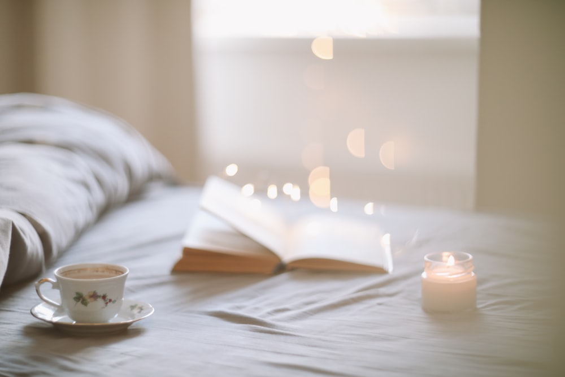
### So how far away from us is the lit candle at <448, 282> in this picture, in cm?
111.1 cm

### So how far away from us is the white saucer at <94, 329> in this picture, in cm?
104.3 cm

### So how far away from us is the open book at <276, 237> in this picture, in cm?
138.2 cm

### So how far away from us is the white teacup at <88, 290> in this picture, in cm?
103.8 cm

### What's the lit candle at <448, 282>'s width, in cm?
6.3 cm

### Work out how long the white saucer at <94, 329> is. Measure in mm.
131 mm

